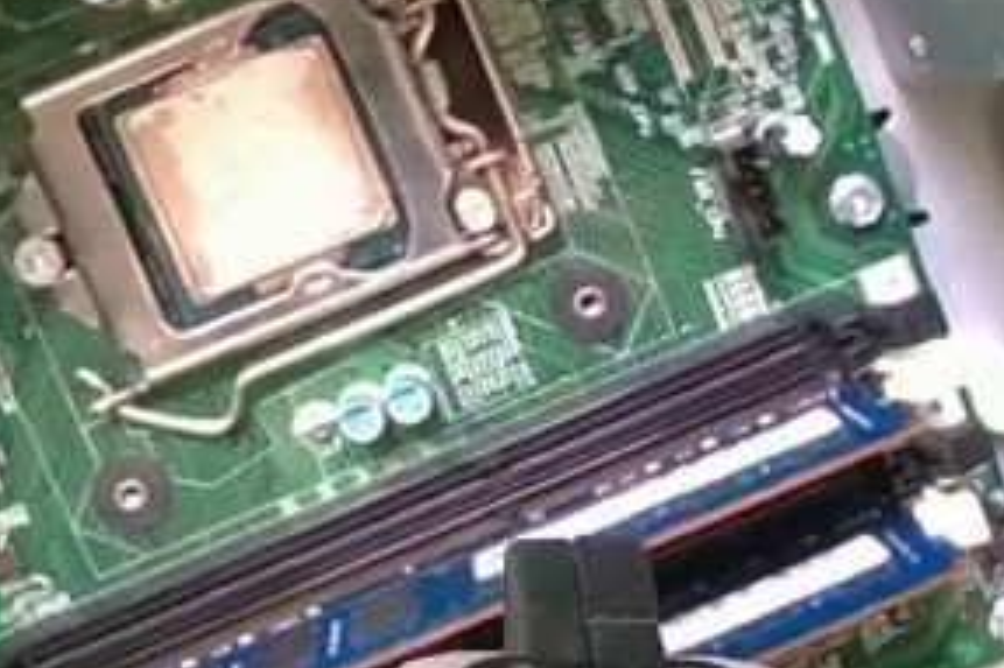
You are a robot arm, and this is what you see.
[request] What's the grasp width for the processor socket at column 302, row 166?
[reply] 0.068 meters.
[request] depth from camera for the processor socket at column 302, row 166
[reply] 0.200 meters.
